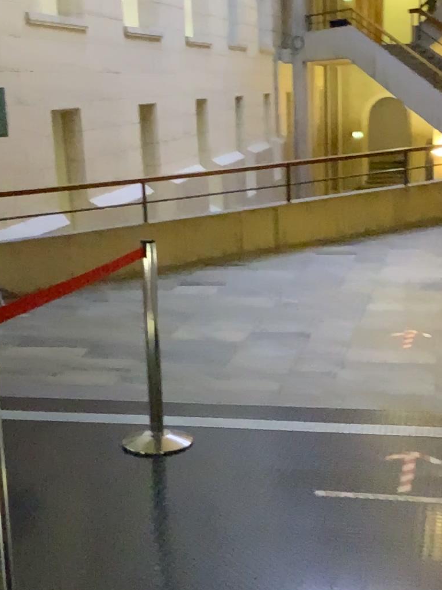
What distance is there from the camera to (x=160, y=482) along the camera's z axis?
13.1ft

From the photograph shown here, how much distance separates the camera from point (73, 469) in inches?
166

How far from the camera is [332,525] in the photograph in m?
3.47

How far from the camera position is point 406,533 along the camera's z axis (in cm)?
337

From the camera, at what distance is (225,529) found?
346cm

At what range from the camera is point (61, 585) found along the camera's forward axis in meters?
3.05

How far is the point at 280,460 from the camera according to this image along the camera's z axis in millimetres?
4217

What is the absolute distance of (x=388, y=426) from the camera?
464cm
